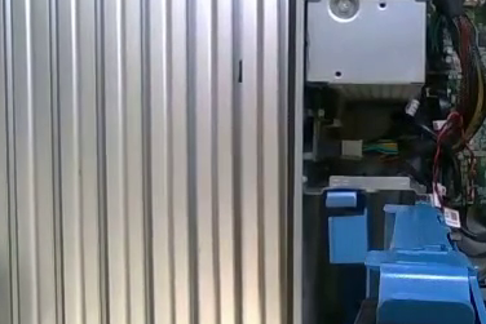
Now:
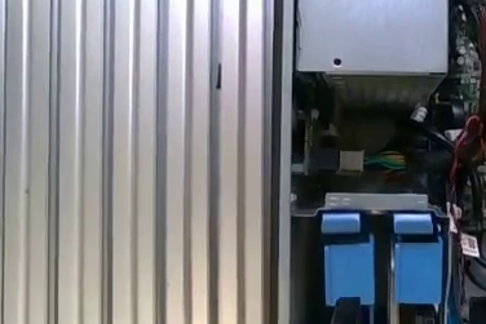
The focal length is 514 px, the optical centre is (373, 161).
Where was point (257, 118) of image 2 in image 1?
[273, 108]
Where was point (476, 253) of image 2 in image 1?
[457, 224]
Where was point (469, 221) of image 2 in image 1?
[452, 198]
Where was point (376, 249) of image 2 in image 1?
[369, 220]
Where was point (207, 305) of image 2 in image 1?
[232, 267]
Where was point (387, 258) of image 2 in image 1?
[380, 227]
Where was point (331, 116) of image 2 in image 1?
[335, 113]
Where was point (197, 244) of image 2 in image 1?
[223, 216]
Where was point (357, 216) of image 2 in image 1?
[354, 194]
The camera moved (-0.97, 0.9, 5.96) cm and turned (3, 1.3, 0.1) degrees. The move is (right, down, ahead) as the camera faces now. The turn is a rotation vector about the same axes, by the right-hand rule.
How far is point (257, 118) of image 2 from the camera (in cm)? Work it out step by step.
In image 1: (273, 108)
Lens distortion: small
With the camera's turn undone = (273, 108) rotated by (-3, -1.3, -0.1) degrees = (261, 135)
Shift in y = 135 − 118 = 17 px
Pixels from centre = 135 − 161 = -26 px
Depth = (focal length × move down − pixels from centre × move ahead) ÷ shift = (514 × 0.9 − (-26) × 5.96) ÷ 17 = (462.6 − (-154.96)) ÷ 17 = 617.56 ÷ 17 = 36.3 cm
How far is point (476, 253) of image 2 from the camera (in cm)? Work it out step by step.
In image 1: (457, 224)
Lens distortion: small
With the camera's turn undone = (457, 224) rotated by (-3, -1.3, -0.1) degrees = (446, 251)
Shift in x = 446 − 476 = -30 px
Pixels from centre = 446 − 373 = 73 px
Depth = (focal length × move right − pixels from centre × move ahead) ÷ shift = (514 × (-0.97) − 73 × 5.96) ÷ (-30) = (-498.58 − 435.08) ÷ (-30) = -933.66 ÷ (-30) = 31.1 cm
